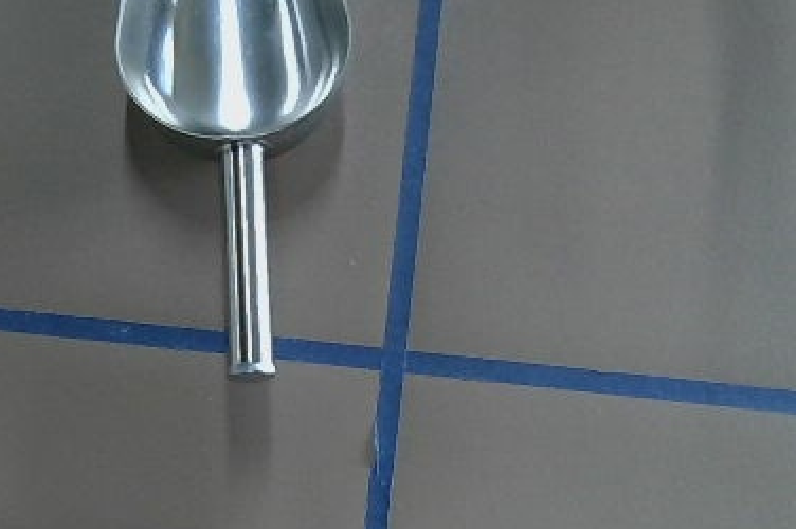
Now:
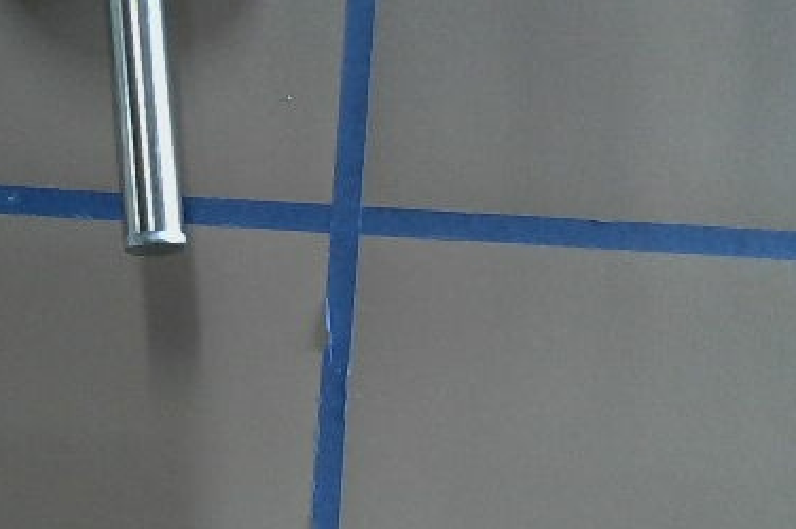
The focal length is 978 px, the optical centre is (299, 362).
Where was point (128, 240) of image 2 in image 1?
[231, 369]
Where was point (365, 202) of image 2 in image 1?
[409, 347]
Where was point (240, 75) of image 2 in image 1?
[313, 243]
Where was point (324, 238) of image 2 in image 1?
[376, 374]
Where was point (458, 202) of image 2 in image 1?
[484, 350]
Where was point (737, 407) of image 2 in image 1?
[710, 528]
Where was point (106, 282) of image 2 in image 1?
[197, 402]
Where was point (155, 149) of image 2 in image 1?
[255, 300]
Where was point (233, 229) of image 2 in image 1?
[303, 364]
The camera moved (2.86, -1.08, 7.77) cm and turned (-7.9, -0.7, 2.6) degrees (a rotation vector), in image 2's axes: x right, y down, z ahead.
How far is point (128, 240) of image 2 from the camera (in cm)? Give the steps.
Same point in image 1: (231, 369)
Lens distortion: small
Corrected for the turn = (231, 369) rotated by (7.9, 0.7, -2.6) degrees = (240, 236)
Shift in x = 240 − 128 = 112 px
Pixels from centre = 240 − 299 = -59 px
Depth = (focal length × move right − pixels from centre × move ahead) / shift = (978 × 2.86 − (-59) × 7.77) / 112 = (2797.08 − (-458.43)) / 112 = 3255.51 / 112 = 29.1 cm
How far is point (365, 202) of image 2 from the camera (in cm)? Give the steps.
Same point in image 1: (409, 347)
Lens distortion: small
Corrected for the turn = (409, 347) rotated by (7.9, 0.7, -2.6) degrees = (419, 206)
Shift in x = 419 − 365 = 54 px
Pixels from centre = 419 − 299 = 120 px
Depth = (focal length × move right − pixels from centre × move ahead) / shift = (978 × 2.86 − 120 × 7.77) / 54 = (2797.08 − 932.4) / 54 = 1864.68 / 54 = 34.5 cm
